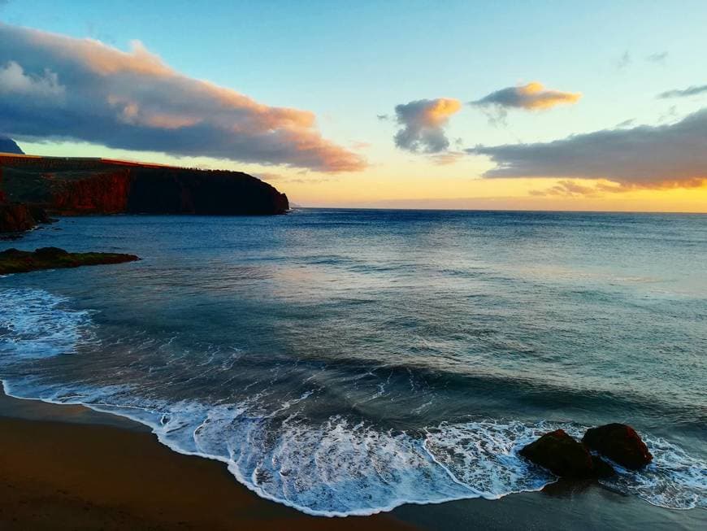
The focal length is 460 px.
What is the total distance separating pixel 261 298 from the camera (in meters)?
30.5

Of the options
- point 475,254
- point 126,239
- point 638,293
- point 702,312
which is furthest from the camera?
point 126,239

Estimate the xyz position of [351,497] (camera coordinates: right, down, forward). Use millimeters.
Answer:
(-42, 4836, 9570)

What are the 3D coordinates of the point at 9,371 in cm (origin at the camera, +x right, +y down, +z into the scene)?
(-1236, 380, 1647)

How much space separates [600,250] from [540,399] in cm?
6093

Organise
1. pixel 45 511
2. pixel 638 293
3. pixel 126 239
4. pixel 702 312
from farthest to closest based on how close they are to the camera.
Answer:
pixel 126 239
pixel 638 293
pixel 702 312
pixel 45 511

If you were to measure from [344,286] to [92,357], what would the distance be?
1980 centimetres

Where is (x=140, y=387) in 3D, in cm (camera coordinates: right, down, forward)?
(-709, 407, 1530)

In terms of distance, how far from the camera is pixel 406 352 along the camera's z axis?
19.4 meters

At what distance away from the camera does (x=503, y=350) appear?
776 inches

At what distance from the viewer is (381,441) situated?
1203 centimetres

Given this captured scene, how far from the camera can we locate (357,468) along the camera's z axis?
35.1ft

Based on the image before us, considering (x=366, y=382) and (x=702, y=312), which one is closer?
(x=366, y=382)

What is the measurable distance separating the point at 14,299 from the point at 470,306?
28441mm

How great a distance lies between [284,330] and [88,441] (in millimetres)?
11752

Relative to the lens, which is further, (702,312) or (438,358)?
(702,312)

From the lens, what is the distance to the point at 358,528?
28.0ft

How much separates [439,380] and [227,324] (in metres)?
12.3

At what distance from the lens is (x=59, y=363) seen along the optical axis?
57.3ft

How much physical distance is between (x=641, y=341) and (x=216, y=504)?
66.1 ft

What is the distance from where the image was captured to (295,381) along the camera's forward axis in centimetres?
1612

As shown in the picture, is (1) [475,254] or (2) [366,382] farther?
(1) [475,254]

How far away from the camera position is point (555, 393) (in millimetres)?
15297
